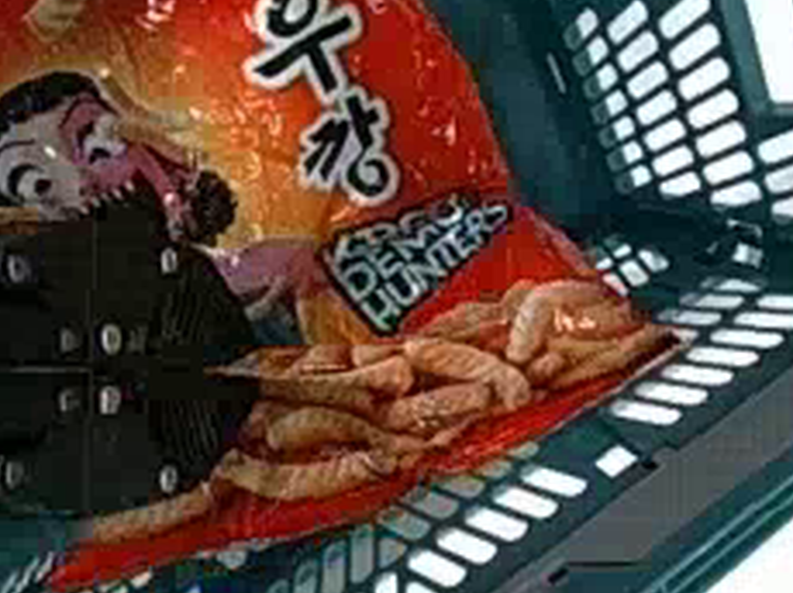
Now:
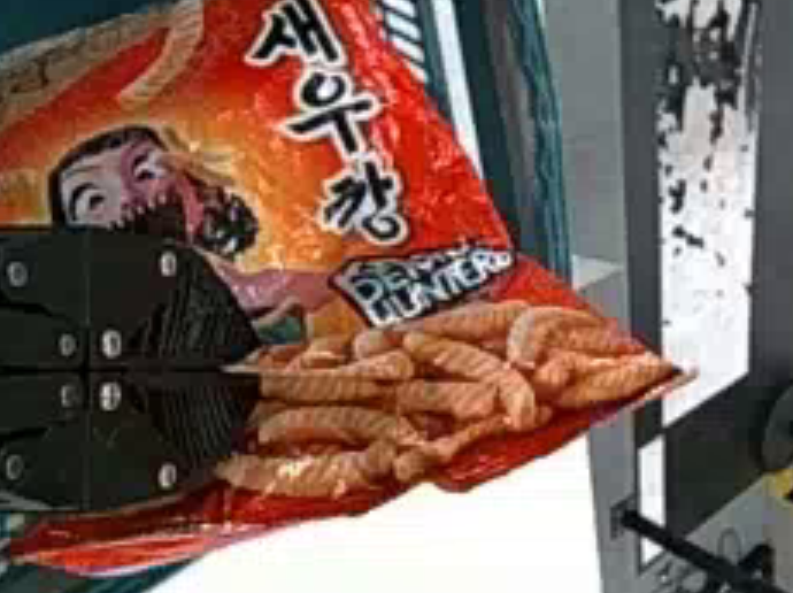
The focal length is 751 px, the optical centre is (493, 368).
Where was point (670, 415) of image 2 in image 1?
out of view
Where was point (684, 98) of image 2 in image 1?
out of view
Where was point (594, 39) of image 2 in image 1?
out of view
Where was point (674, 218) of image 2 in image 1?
out of view
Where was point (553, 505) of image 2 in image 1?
out of view
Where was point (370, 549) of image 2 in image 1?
out of view
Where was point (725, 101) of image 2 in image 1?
out of view
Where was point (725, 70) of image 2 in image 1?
out of view
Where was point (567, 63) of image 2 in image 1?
out of view
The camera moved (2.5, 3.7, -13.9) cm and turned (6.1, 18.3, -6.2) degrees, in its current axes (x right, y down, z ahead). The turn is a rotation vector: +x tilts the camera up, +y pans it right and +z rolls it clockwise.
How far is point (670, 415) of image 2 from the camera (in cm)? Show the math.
Match in image 1: out of view, so can't triangulate
Estimated depth ≈ 208.1 cm
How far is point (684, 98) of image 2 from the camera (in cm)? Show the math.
Match in image 1: out of view, so can't triangulate
Estimated depth ≈ 173.0 cm
